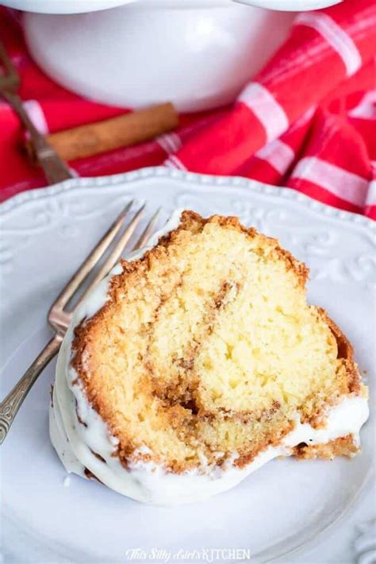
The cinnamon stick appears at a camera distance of five hundred sixty-eight millimetres.
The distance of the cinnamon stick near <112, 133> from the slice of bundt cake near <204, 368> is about one hundred eighty-nine millimetres.
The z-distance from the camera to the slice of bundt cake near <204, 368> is four hundred ten millimetres.
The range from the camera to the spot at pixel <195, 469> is three hundred ninety-five millimetres.
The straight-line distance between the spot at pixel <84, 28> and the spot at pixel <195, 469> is two hundred forty-nine millimetres.
